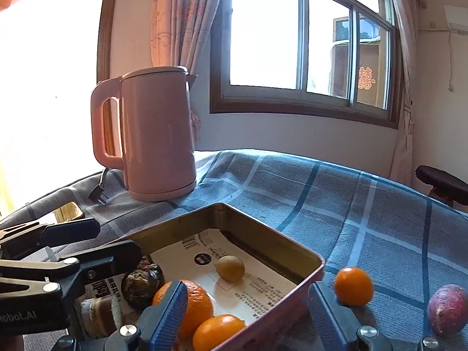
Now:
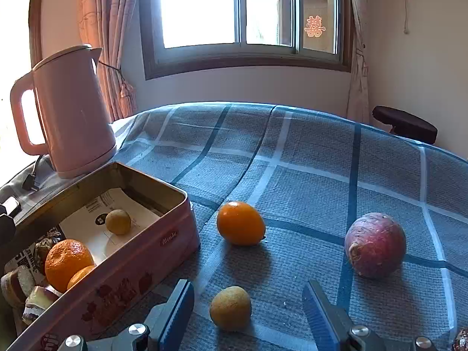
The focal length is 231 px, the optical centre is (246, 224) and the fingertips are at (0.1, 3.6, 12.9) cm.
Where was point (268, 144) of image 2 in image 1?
[356, 209]
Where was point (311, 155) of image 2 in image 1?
[392, 225]
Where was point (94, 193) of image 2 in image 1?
[193, 230]
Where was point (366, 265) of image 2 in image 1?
[445, 325]
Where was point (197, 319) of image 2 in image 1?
out of view
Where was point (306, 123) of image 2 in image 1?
[388, 193]
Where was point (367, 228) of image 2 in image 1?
[449, 297]
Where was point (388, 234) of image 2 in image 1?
[463, 302]
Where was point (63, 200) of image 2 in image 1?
[160, 231]
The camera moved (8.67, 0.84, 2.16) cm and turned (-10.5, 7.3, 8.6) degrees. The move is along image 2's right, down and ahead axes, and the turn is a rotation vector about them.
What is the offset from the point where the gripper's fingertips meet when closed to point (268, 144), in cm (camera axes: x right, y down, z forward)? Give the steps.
Same point in image 1: (356, 209)
Lens distortion: too large to triangulate
Depth by eye ≈ 31.1 cm
Right of the camera ≈ 3.1 cm
Down from the camera ≈ -11.4 cm
Offset = (right, down, depth) − fingertips = (3.1, -11.4, 31.1) − (0.1, 3.6, 12.9) = (3.0, -15.0, 18.2) cm
If I closed now, would that point be between the fingertips? no
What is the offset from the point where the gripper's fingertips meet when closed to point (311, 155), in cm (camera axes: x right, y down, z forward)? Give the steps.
Same point in image 1: (392, 225)
Lens distortion: too large to triangulate
Depth by eye ≈ 29.0 cm
Right of the camera ≈ 8.7 cm
Down from the camera ≈ -9.3 cm
Offset = (right, down, depth) − fingertips = (8.7, -9.3, 29.0) − (0.1, 3.6, 12.9) = (8.6, -12.9, 16.1) cm
If I closed now, would that point be between the fingertips? no
